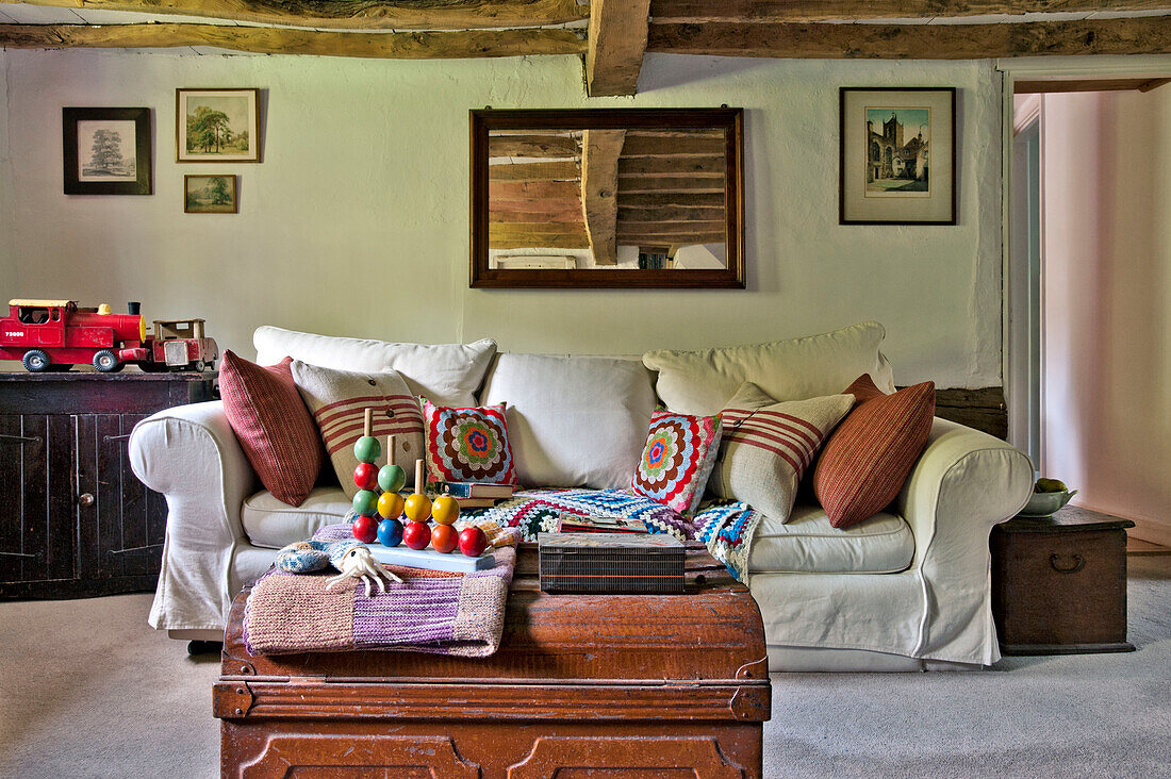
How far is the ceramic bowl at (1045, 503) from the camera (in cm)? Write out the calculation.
Edge pixels: (1020, 514), (1078, 491)
Physical span ≈ 18.1 cm
Span in pixels = √((1078 − 1020)² + (514 − 491)²) = 62 px
Focal length ≈ 850 px
Distance = focal length × physical span ÷ span in pixels = 850 × 18.1 ÷ 62 = 248.1 cm
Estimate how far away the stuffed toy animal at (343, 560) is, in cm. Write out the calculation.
Edge pixels: (276, 556), (402, 580)
Physical span ≈ 21.0 cm
Span in pixels = √((402 − 276)² + (580 − 556)²) = 128 px
Distance = focal length × physical span ÷ span in pixels = 850 × 21.0 ÷ 128 = 139.5 cm
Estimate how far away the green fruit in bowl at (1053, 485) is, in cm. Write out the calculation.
Edge pixels: (1034, 485), (1066, 486)
Physical span ≈ 9.4 cm
Span in pixels = √((1066 − 1034)² + (486 − 485)²) = 32 px
Distance = focal length × physical span ÷ span in pixels = 850 × 9.4 ÷ 32 = 249.7 cm
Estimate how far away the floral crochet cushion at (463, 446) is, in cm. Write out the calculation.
Edge pixels: (425, 442), (509, 442)
Physical span ≈ 25.7 cm
Span in pixels = 509 − 425 = 84 px
Distance = focal length × physical span ÷ span in pixels = 850 × 25.7 ÷ 84 = 260.1 cm
